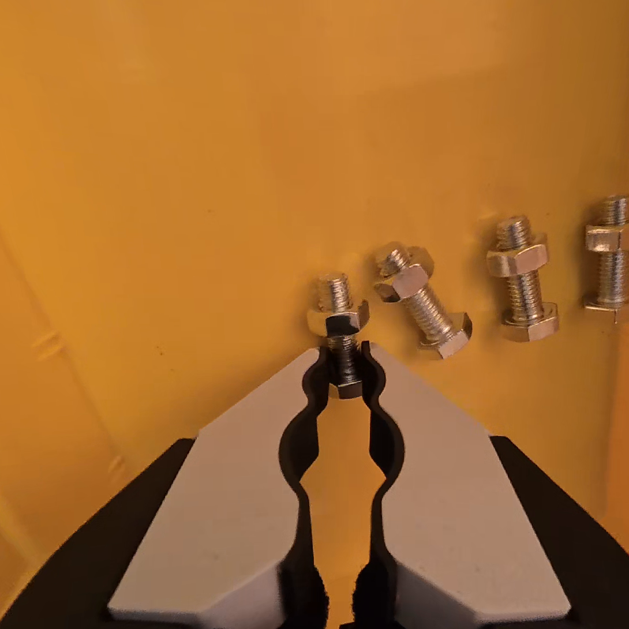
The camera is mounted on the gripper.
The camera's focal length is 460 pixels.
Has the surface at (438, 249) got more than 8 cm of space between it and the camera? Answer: yep
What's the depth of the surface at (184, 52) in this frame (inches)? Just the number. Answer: 5.2
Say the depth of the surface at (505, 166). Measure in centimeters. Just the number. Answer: 14.4
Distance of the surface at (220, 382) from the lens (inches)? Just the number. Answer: 6.2
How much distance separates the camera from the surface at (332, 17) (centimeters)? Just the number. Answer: 13.1
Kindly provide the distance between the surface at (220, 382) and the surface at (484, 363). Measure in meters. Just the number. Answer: 0.093
